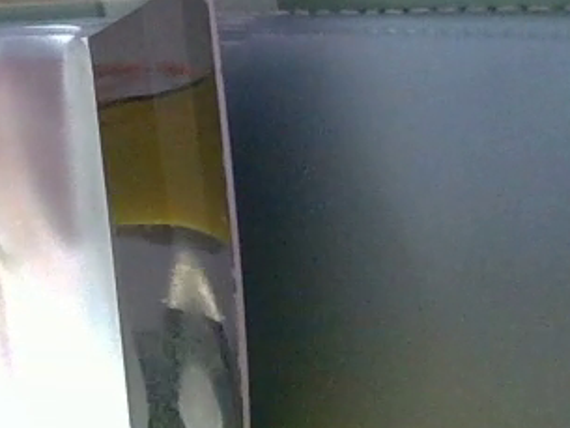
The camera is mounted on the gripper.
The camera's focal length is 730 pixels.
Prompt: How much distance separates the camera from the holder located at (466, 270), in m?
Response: About 0.081 m.

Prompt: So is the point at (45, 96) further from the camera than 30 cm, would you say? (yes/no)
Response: No.

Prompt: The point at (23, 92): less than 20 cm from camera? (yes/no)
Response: Yes.

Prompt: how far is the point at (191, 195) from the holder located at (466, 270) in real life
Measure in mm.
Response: About 32 mm.

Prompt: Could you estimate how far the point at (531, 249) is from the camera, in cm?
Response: About 7.6 cm.

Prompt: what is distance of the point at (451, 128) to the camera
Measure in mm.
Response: About 79 mm.

